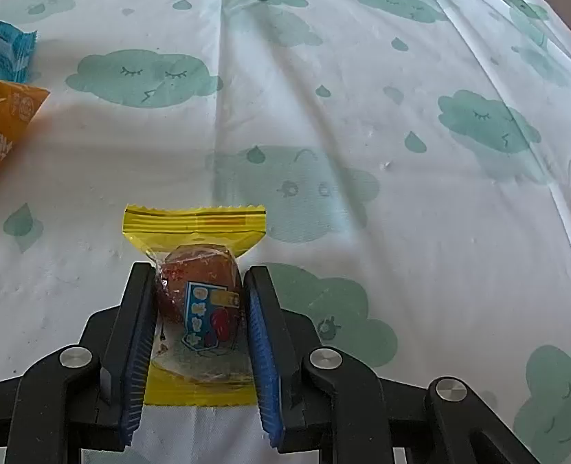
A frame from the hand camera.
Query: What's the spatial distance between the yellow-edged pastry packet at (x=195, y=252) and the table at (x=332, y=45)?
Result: about 16.1 centimetres
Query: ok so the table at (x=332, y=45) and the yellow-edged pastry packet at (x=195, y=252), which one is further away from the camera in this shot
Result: the table
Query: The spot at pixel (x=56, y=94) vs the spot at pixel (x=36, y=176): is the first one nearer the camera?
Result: nope
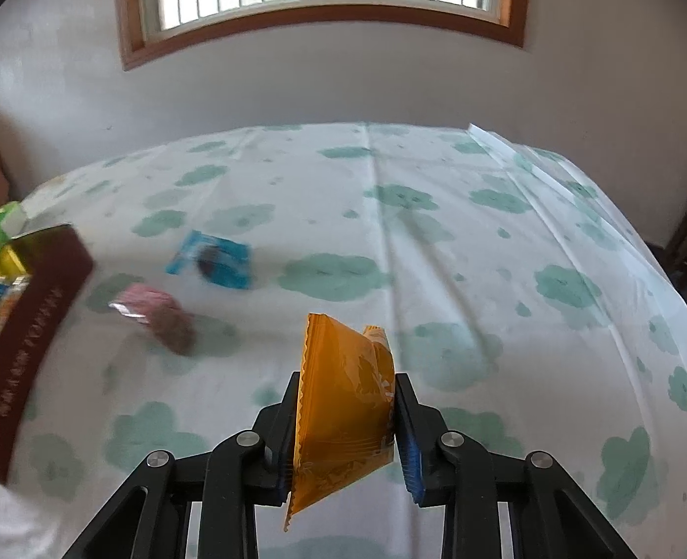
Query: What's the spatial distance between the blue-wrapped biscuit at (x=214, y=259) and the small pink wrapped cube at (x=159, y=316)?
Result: about 5.7 centimetres
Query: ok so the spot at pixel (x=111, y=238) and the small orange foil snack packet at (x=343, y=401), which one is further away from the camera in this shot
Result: the spot at pixel (x=111, y=238)
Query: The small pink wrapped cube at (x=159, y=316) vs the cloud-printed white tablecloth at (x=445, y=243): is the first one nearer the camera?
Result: yep
